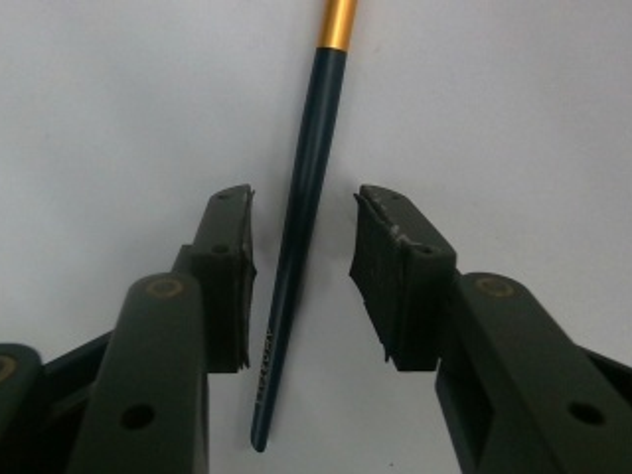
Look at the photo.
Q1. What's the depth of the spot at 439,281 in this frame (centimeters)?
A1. 7 centimeters from the camera.

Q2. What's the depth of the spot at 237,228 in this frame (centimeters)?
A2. 8 centimeters from the camera.

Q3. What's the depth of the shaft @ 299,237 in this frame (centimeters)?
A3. 11 centimeters from the camera.

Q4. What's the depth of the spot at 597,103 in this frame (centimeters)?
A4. 11 centimeters from the camera.

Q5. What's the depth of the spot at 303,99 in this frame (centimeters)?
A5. 10 centimeters from the camera.

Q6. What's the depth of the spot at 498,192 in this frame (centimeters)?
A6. 11 centimeters from the camera.

